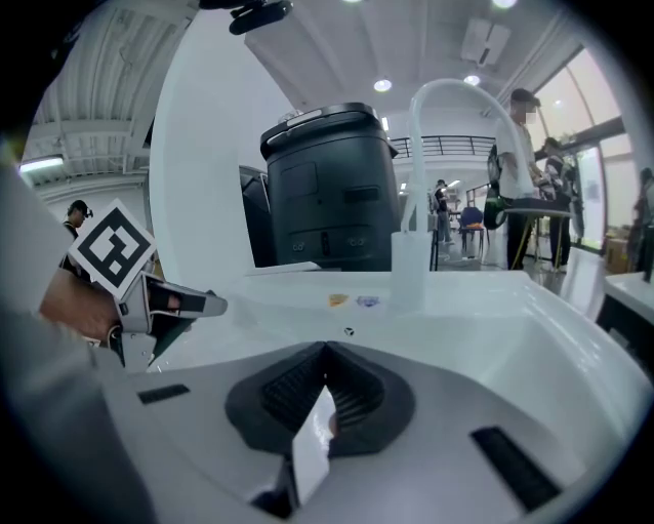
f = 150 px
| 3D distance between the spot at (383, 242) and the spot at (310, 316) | 0.374m |
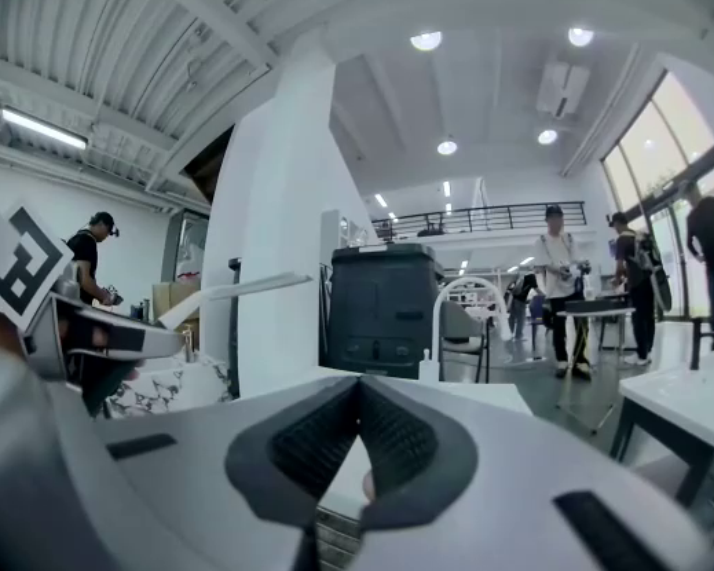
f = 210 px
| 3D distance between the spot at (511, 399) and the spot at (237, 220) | 1.647m |
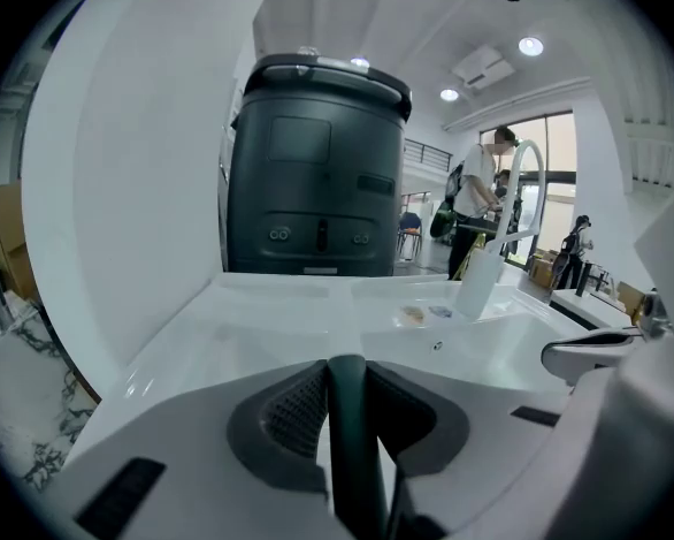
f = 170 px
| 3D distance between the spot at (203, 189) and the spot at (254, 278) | 0.163m |
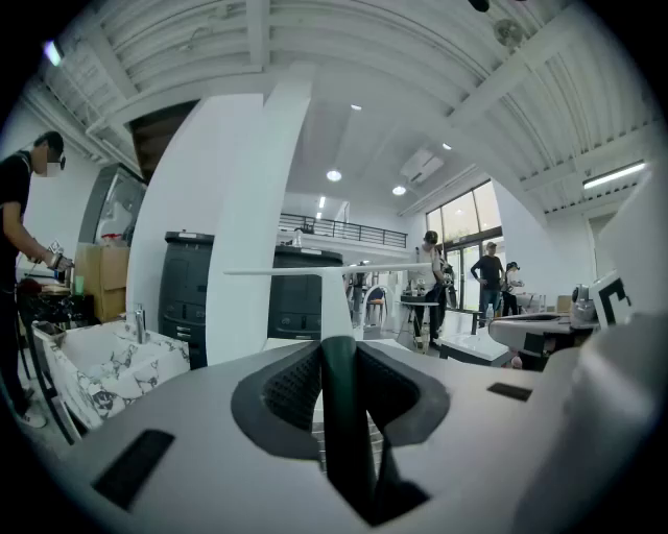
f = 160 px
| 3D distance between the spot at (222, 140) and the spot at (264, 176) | 0.751m |
